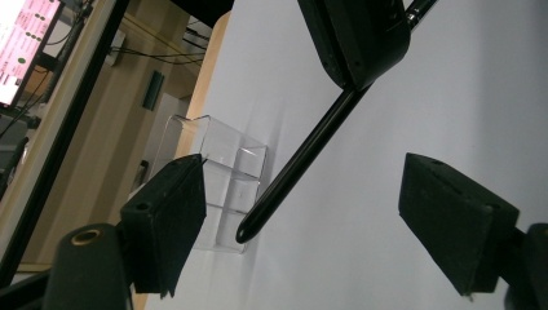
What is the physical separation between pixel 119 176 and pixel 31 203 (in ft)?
1.653

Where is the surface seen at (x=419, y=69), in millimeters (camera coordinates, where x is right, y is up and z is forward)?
(124, 72, 236)

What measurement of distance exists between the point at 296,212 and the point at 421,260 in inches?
4.60

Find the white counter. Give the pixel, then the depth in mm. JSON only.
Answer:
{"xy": [412, 116], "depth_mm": 226}

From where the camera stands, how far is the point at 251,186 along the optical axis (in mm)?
312

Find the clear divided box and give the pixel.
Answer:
(220, 187)

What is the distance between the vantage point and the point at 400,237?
203mm

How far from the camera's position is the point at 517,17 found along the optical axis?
0.197 m

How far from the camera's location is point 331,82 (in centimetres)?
30.0

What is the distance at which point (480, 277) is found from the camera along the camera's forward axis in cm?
6.5

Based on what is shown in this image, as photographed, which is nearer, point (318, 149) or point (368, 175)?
point (318, 149)

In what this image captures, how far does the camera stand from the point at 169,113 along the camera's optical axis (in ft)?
7.001

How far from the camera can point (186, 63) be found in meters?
1.630

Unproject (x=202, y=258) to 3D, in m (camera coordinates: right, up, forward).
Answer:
(-0.089, -0.132, 0.351)

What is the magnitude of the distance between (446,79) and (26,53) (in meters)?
1.817

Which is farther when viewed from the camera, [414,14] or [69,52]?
[69,52]

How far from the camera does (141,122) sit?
142.4cm

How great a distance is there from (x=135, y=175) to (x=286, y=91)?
128.0cm

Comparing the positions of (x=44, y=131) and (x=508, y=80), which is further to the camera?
(x=44, y=131)
